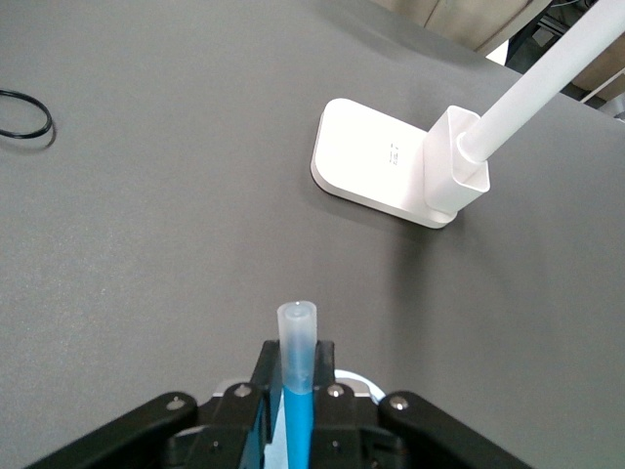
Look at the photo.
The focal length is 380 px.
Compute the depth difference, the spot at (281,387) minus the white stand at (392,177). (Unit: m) -0.237 metres
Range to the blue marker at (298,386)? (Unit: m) 0.151 metres
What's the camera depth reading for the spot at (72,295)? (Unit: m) 0.263 metres
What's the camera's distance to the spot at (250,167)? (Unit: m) 0.358 metres
